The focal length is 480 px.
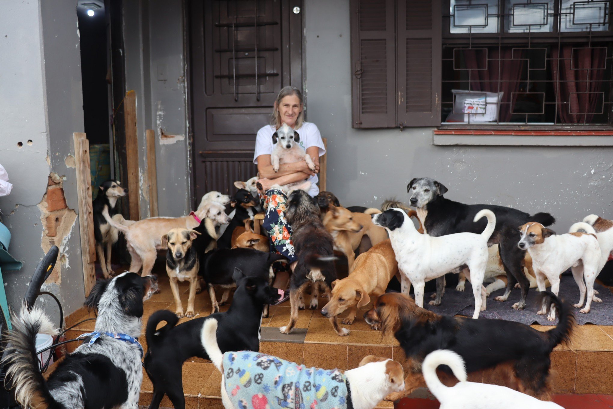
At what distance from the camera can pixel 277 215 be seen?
14.1ft

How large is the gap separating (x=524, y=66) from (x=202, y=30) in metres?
3.69

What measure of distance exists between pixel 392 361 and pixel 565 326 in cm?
108

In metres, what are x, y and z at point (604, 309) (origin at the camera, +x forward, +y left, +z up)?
(4.12, -2.56, -0.90)

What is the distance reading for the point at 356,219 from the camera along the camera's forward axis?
471 centimetres

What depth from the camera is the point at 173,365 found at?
2830mm

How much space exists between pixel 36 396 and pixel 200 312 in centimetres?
216

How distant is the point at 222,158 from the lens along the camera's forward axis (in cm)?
576

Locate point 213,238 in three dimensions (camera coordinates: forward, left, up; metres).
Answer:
(4.70, 0.91, -0.33)

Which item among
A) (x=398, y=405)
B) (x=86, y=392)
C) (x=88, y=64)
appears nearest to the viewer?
(x=86, y=392)

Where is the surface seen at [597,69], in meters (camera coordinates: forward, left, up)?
(5.26, -3.19, 1.48)

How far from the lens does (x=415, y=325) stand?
288 cm

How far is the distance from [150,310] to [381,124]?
3.06 m

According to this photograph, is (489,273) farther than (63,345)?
Yes

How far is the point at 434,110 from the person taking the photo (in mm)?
5227

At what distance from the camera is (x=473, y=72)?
542 cm

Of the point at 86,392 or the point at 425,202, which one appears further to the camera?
the point at 425,202

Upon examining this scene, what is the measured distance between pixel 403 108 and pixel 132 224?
123 inches

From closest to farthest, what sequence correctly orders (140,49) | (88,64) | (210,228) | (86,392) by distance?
(86,392) < (210,228) < (140,49) < (88,64)

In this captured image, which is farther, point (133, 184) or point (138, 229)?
point (133, 184)

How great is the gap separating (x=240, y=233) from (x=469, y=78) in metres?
3.09

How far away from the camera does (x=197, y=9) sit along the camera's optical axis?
18.2 feet

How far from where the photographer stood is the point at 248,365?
8.32 ft
